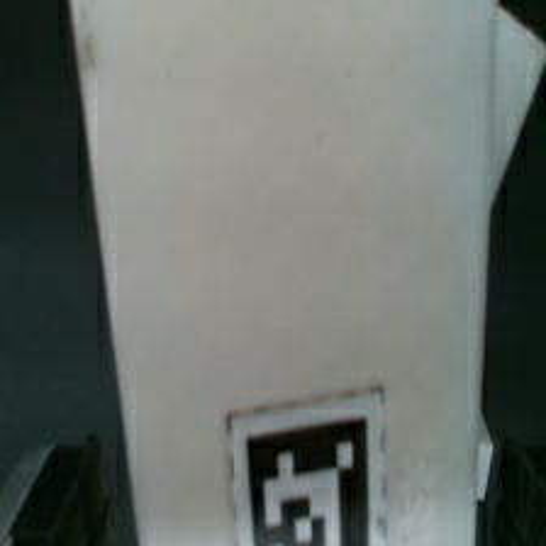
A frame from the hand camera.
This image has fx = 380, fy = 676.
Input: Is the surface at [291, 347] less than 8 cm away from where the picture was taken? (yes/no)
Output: yes
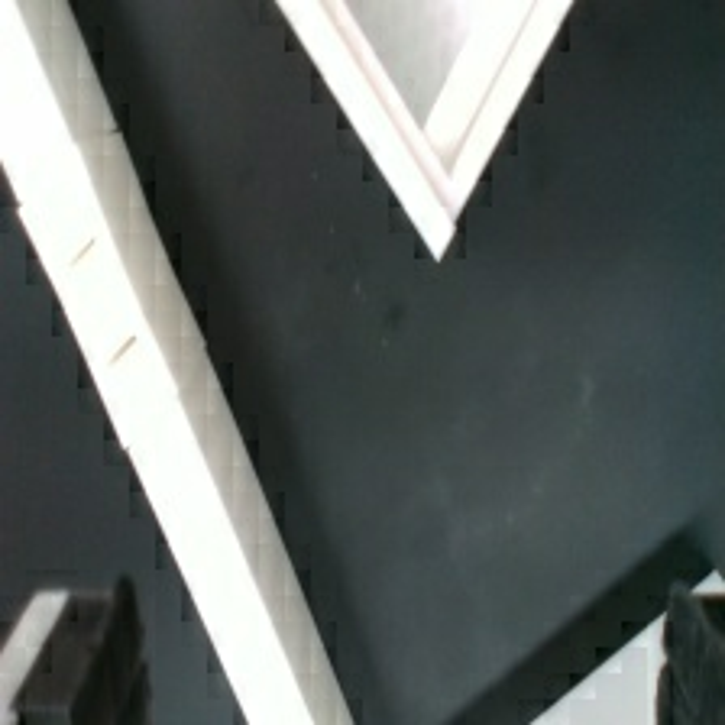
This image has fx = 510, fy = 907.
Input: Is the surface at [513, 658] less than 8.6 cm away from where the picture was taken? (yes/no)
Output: no
